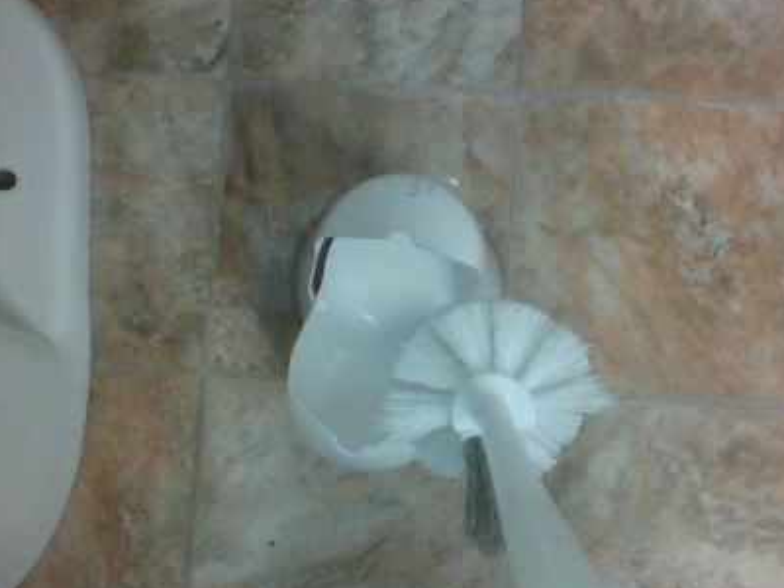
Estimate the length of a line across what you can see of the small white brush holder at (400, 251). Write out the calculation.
Actual span: about 15.0 cm
Edges: (310, 443), (446, 189)
Span in pixels = sqrt((446 - 310)^2 + (443 - 189)^2) = 288 px
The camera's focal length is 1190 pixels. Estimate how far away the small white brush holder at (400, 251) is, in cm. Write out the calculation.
Depth = focal length * actual span / span in pixels = 1190 * 15.0 / 288 = 62.0 cm
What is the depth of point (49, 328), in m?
0.76
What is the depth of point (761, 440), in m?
0.75
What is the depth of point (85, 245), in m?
0.79
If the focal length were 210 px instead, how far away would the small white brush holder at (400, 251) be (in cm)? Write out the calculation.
Depth = focal length * actual span / span in pixels = 210 * 15.0 / 288 = 10.9 cm
